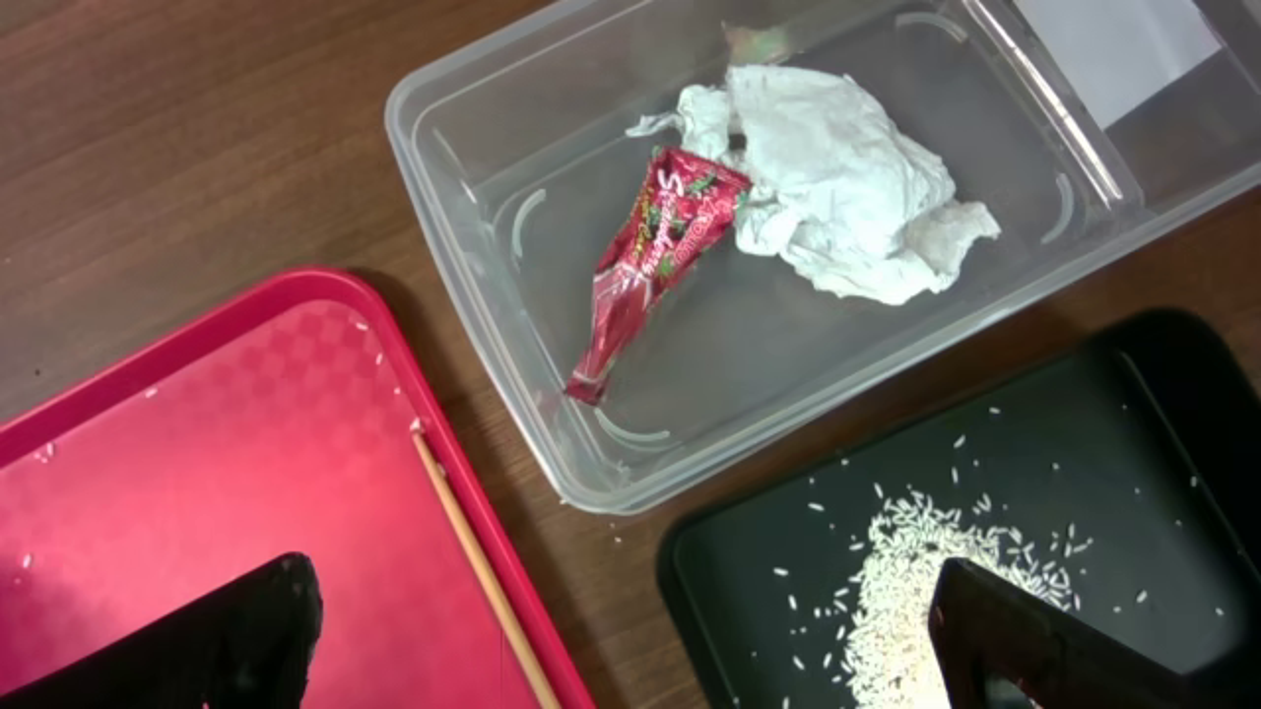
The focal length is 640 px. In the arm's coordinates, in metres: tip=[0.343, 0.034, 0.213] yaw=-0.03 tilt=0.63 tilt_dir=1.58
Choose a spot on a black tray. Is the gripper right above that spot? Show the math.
Black tray: at (1128, 420)
Where the gripper would land: (639, 515)
Error right in the picture ≈ 0.240 m
Error up in the picture ≈ 0.047 m
Picture right, in the arm's axes = (cos(yaw), sin(yaw)) = (cos(-0.03), sin(-0.03)) = (1.000, -0.030)
Picture up, in the arm's axes = (-sin(yaw), cos(yaw)) = (0.030, 1.000)
Move = error right * picture right + error up * picture up = 0.240 * (1.000, -0.030) + 0.047 * (0.030, 1.000) = (0.241, 0.040) m
Goal = tip + move = (0.343, 0.034) + (0.241, 0.040) = (0.584, 0.074) m
Length of the move = sqrt(0.241^2 + 0.040^2) = 0.244 m
Lined up (within 0.02 m)? 0.244 >= 0.02, so no
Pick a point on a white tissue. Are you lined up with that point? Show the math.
White tissue: at (852, 213)
Where the gripper would land: (639, 515)
Error right in the picture ≈ 0.091 m
Error up in the picture ≈ 0.130 m
Picture right, in the arm's axes = (cos(yaw), sin(yaw)) = (cos(-0.03), sin(-0.03)) = (1.000, -0.030)
Picture up, in the arm's axes = (-sin(yaw), cos(yaw)) = (0.030, 1.000)
Move = error right * picture right + error up * picture up = 0.091 * (1.000, -0.030) + 0.130 * (0.030, 1.000) = (0.095, 0.127) m
Goal = tip + move = (0.343, 0.034) + (0.095, 0.127) = (0.438, 0.161) m
Length of the move = sqrt(0.095^2 + 0.127^2) = 0.159 m
Lined up (within 0.02 m)? 0.159 >= 0.02, so no
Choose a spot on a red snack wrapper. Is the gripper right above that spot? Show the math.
Red snack wrapper: at (694, 190)
Where the gripper would land: (639, 515)
Error right in the picture ≈ 0.026 m
Error up in the picture ≈ 0.158 m
Picture right, in the arm's axes = (cos(yaw), sin(yaw)) = (cos(-0.03), sin(-0.03)) = (1.000, -0.030)
Picture up, in the arm's axes = (-sin(yaw), cos(yaw)) = (0.030, 1.000)
Move = error right * picture right + error up * picture up = 0.026 * (1.000, -0.030) + 0.158 * (0.030, 1.000) = (0.031, 0.157) m
Goal = tip + move = (0.343, 0.034) + (0.031, 0.157) = (0.374, 0.191) m
Length of the move = sqrt(0.031^2 + 0.157^2) = 0.160 m
Lined up (within 0.02 m)? 0.160 >= 0.02, so no
